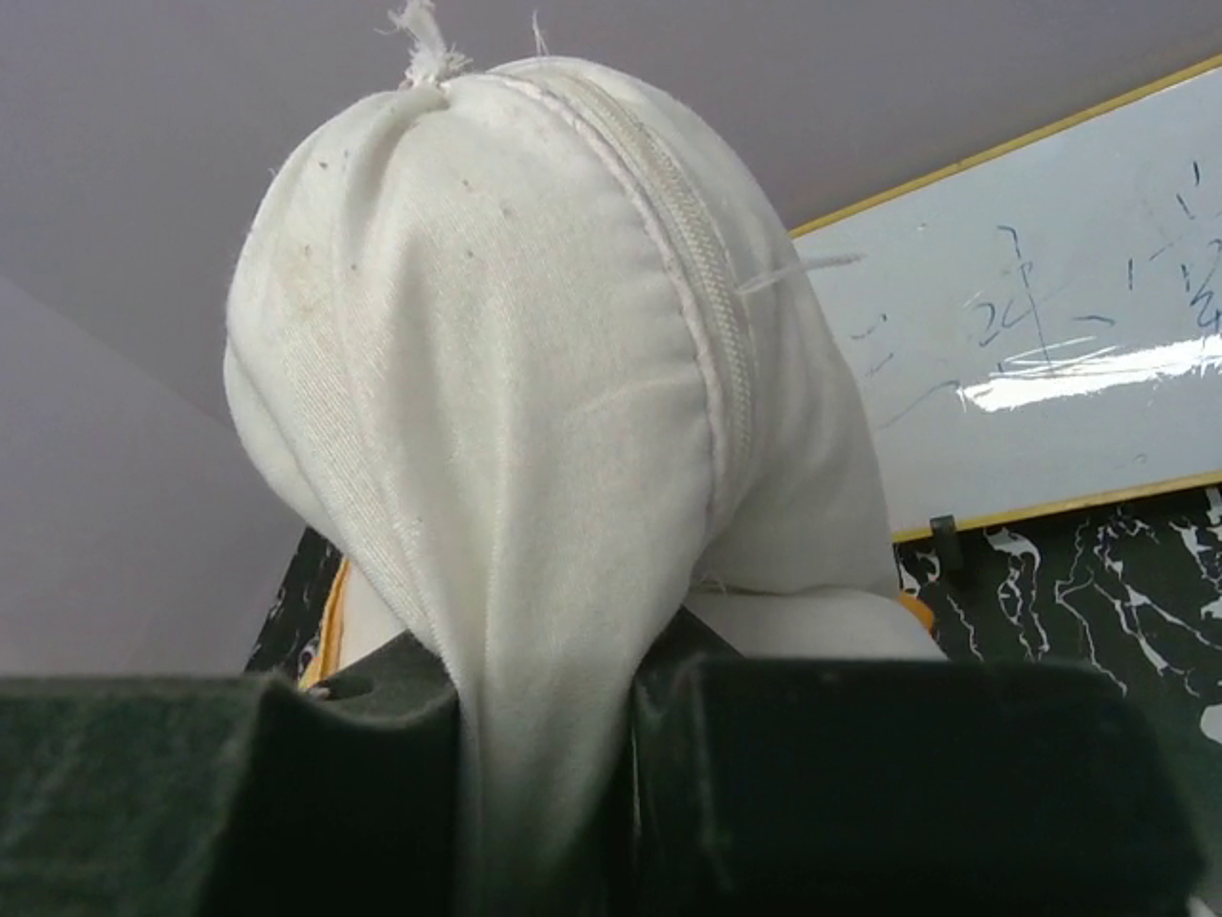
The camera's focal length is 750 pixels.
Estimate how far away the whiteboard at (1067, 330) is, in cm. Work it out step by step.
Actual span ~ 19.9 cm
Opposite edges: (1008, 153), (1121, 490)
Span in the image = sqrt((1121 - 1008)**2 + (490 - 153)**2) = 355 px
Depth = focal length * actual span / span in the image = 750 * 19.9 / 355 = 42.0 cm
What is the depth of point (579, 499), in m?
0.09
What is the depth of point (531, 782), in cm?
7.9
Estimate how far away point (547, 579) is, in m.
0.09
